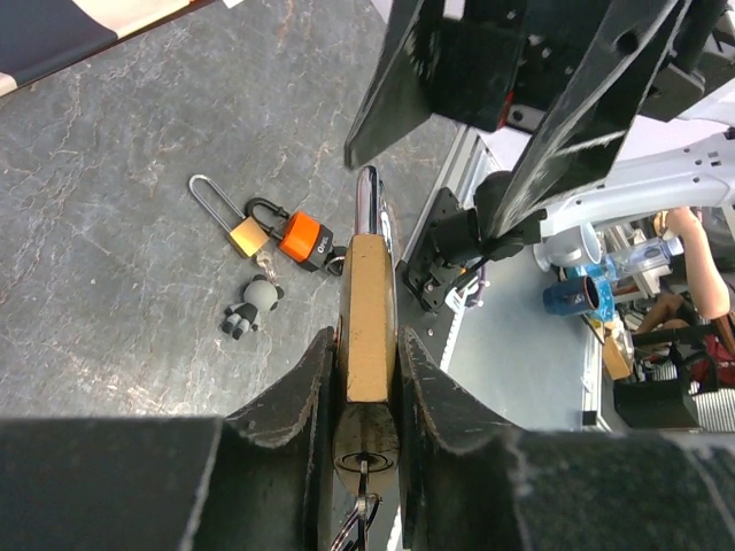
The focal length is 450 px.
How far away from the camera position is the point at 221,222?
373 millimetres

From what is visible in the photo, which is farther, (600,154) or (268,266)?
(268,266)

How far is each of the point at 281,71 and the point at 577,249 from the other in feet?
1.856

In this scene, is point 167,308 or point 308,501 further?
point 167,308

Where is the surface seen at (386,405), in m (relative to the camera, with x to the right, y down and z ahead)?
(0.003, 0.027, 0.093)

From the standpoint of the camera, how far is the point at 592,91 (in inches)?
6.44

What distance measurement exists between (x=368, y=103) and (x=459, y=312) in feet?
1.456

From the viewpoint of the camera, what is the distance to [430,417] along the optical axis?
7.4cm

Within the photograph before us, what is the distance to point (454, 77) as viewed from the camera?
0.233 metres

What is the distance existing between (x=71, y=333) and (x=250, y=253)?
0.469 feet

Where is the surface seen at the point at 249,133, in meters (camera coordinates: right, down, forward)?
(-0.119, -0.137, 0.427)

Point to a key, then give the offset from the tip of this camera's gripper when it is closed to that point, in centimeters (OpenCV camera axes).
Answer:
[358,475], offset (-0.2, 3.2, -3.6)

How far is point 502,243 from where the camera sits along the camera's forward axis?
20.20 inches

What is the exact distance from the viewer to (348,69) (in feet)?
1.878

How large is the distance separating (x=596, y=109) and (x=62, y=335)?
1.054 ft

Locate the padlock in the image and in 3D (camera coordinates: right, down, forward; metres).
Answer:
[368, 304], at (-0.001, 0.007, 0.108)

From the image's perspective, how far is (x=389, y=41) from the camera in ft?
0.658

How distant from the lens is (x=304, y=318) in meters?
0.418

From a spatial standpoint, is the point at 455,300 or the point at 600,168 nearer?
the point at 600,168
